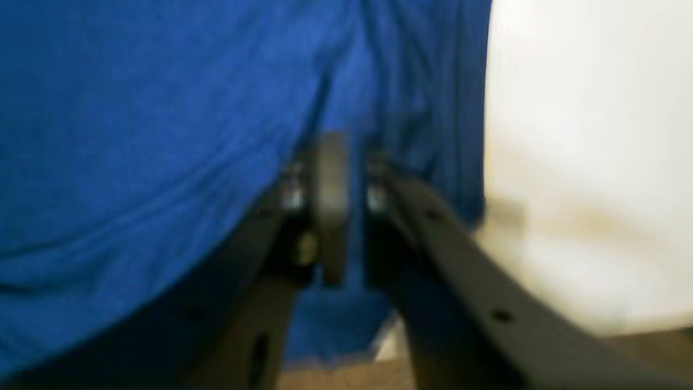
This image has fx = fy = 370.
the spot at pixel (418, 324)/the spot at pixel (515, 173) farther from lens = The spot at pixel (515, 173)
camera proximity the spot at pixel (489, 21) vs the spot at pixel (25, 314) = The spot at pixel (489, 21)
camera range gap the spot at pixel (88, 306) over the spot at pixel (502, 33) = 40 millimeters
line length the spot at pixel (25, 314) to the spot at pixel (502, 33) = 300 millimeters
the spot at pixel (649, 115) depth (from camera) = 174 millimeters
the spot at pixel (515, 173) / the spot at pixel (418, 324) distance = 134 millimeters
